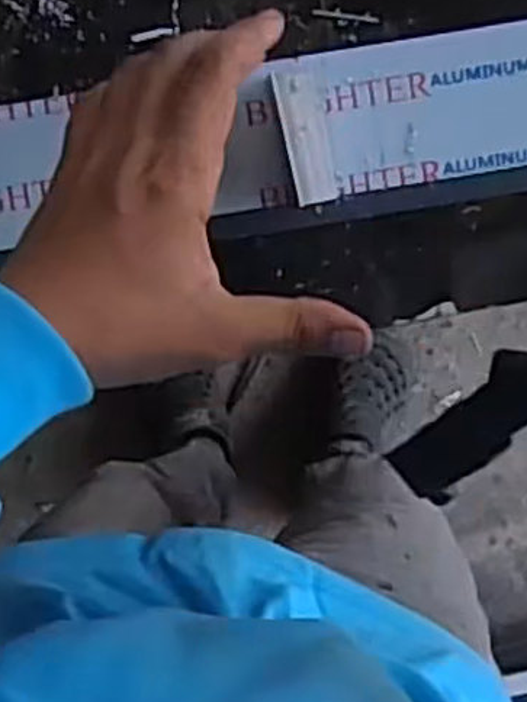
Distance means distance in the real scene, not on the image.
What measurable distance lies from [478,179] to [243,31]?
0.144m

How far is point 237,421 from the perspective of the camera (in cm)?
127.6

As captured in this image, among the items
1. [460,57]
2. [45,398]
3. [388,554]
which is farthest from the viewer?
[388,554]

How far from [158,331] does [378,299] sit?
20.2 centimetres

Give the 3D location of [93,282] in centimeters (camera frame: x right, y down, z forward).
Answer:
(-5.8, -2.4, 33.3)

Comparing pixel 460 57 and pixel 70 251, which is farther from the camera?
pixel 460 57

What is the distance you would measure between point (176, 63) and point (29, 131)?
10.6cm

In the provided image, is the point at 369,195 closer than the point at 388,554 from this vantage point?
Yes

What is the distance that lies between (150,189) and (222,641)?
0.171m

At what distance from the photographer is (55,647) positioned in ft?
1.240

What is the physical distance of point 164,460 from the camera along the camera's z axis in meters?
1.101

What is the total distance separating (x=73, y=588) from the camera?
48.0 cm

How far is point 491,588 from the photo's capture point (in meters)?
1.347

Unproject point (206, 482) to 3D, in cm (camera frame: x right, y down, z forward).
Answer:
(-6.6, 14.7, 113.0)

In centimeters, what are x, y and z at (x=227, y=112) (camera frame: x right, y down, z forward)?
(-1.3, -8.5, 34.3)

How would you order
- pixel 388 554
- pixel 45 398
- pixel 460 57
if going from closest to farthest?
pixel 45 398
pixel 460 57
pixel 388 554

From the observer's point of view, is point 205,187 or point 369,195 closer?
point 205,187

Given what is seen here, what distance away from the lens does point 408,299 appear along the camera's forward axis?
0.517 m

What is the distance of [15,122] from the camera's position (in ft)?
1.396

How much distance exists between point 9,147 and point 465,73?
205mm

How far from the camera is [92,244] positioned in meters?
0.337

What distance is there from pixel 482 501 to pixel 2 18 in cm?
101.8

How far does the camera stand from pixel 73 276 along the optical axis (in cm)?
33.4
